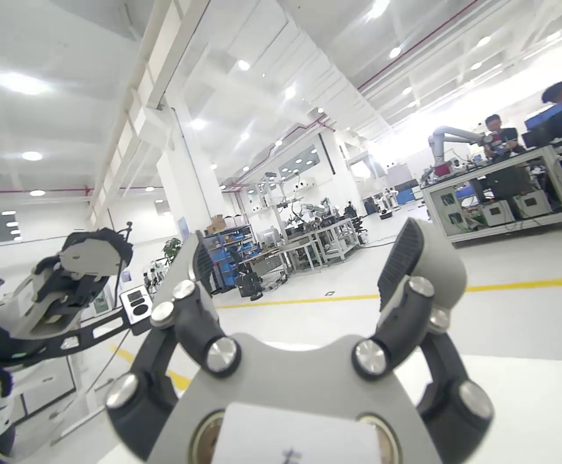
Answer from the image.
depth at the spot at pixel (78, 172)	5.73m
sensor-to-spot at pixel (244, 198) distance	7.14m
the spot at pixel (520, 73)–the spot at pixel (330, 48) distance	5.15m
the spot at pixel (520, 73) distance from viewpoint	5.18m
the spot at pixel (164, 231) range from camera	6.42m
